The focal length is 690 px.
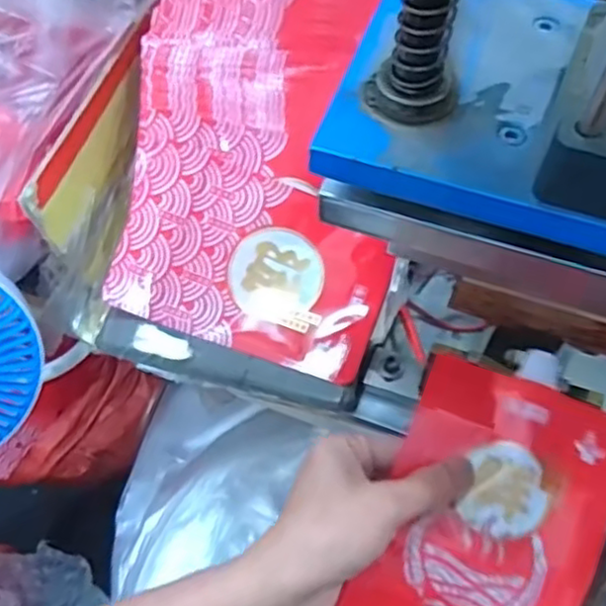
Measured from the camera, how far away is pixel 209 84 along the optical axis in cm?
47.2

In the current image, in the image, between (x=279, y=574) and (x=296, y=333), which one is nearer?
(x=279, y=574)

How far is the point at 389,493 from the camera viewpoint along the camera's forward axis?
1.100 feet

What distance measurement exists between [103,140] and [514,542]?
37.1 centimetres

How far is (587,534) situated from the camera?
1.214 ft

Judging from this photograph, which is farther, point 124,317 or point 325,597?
point 124,317

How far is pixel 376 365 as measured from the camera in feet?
1.506

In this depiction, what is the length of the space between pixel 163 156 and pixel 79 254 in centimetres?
9.0

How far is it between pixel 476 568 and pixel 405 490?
0.063 metres

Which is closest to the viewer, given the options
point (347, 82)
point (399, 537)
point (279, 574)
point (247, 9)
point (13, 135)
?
point (347, 82)

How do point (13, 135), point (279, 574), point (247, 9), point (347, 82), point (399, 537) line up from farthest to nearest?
1. point (247, 9)
2. point (13, 135)
3. point (399, 537)
4. point (279, 574)
5. point (347, 82)

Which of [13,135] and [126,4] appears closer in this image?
[13,135]

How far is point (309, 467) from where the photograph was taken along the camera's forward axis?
1.187ft

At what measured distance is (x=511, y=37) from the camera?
291mm

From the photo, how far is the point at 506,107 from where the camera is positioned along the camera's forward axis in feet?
0.882

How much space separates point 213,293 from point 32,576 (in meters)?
0.291

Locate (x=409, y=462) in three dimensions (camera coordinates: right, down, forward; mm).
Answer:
(57, 86, 371)

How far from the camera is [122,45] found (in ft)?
1.608

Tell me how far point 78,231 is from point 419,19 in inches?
11.84

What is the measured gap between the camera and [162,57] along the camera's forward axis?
1.561 feet

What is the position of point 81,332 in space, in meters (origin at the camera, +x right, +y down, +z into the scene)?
(-0.157, 0.021, 0.474)

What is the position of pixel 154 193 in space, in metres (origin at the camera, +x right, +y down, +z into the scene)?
(-0.099, -0.073, 0.455)

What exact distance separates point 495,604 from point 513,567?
21 mm
